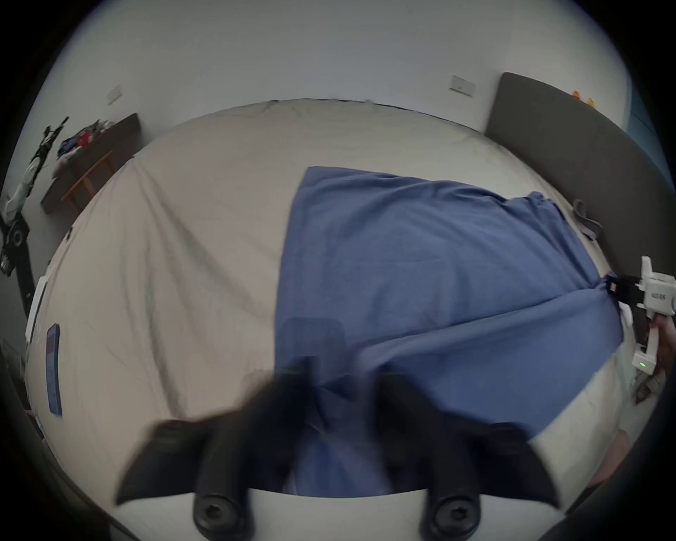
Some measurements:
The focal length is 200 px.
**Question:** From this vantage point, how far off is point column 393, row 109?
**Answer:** Roughly 75.6 centimeters

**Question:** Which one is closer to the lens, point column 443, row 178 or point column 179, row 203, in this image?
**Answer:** Point column 179, row 203

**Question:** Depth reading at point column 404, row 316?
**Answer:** Roughly 15.4 centimeters

